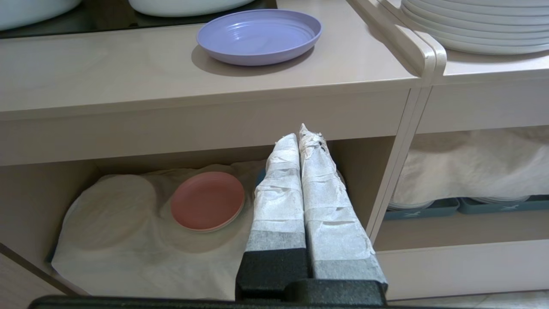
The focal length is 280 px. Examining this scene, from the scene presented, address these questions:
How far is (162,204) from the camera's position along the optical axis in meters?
0.760

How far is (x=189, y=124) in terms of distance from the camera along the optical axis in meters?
0.386

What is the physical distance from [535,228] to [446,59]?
0.783 m

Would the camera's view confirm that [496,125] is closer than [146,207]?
Yes

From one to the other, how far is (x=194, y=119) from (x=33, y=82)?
0.250 m

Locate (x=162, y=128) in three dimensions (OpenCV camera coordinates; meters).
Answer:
(-0.160, -0.038, 0.390)

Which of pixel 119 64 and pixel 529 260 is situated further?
pixel 529 260

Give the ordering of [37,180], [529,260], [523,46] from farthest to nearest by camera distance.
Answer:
1. [529,260]
2. [37,180]
3. [523,46]

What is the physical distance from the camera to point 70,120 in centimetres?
36.8

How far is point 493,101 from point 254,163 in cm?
61.2

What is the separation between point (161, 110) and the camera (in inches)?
14.39

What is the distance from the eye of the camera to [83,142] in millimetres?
399

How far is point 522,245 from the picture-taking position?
77.9cm

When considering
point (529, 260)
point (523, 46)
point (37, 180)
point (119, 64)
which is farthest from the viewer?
point (529, 260)

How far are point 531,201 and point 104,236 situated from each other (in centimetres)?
121.3

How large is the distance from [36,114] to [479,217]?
104.3 centimetres

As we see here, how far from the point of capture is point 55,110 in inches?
13.99

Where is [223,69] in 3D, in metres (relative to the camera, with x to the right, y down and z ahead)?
(-0.076, -0.124, 0.400)

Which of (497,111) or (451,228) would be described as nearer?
(497,111)

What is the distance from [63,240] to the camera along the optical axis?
27.26 inches

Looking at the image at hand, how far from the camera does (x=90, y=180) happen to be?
87.3 centimetres

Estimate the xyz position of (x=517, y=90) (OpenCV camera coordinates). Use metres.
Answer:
(0.341, -0.092, 0.387)

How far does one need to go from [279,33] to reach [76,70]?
326 millimetres
